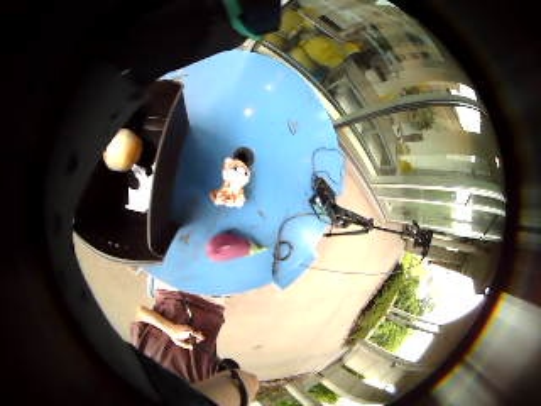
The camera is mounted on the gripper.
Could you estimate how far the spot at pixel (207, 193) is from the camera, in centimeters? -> About 36.7 centimeters.
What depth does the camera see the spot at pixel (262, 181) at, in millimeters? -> About 455 millimeters.
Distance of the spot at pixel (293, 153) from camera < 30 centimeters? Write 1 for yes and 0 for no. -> 0
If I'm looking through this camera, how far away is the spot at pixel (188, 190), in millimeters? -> About 336 millimeters.
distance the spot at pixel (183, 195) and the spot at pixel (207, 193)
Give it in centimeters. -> About 7.3 centimeters.
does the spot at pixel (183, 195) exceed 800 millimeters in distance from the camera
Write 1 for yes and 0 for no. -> 0
